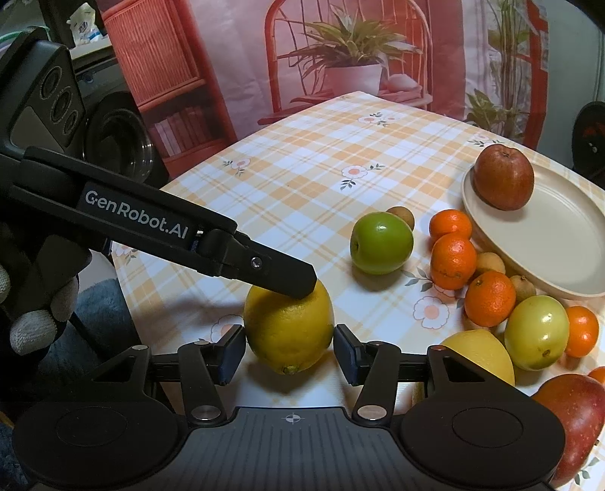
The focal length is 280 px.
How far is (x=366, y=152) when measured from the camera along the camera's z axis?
0.342m

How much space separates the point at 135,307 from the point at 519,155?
0.400 meters

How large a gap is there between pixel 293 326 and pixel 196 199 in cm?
27.7

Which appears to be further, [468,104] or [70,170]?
[468,104]

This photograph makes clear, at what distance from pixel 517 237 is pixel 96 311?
424mm

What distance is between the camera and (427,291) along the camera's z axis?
0.626ft

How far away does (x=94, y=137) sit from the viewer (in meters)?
0.760

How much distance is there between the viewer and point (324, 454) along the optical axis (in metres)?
0.045

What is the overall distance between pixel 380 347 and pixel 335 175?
10.17 inches

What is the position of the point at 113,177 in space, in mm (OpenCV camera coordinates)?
(-51, -25, 68)

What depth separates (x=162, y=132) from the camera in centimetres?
59.7

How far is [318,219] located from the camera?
10.61 inches

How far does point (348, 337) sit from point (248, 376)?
0.092 m

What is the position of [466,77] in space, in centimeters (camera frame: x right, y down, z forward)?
(48.1, -51.1, 52.9)

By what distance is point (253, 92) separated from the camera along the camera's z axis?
57.1cm

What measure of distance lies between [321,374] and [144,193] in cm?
14.8

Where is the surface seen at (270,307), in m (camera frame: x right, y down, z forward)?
(-0.009, 0.020, 0.131)

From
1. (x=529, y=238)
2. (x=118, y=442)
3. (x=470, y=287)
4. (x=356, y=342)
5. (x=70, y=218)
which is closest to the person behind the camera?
(x=118, y=442)

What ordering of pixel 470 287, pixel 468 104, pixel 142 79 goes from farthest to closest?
pixel 468 104 → pixel 142 79 → pixel 470 287

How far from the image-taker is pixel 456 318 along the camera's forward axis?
170 millimetres

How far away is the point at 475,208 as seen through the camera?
0.221m

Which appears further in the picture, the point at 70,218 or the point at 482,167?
the point at 482,167

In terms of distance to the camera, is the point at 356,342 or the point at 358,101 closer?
the point at 356,342
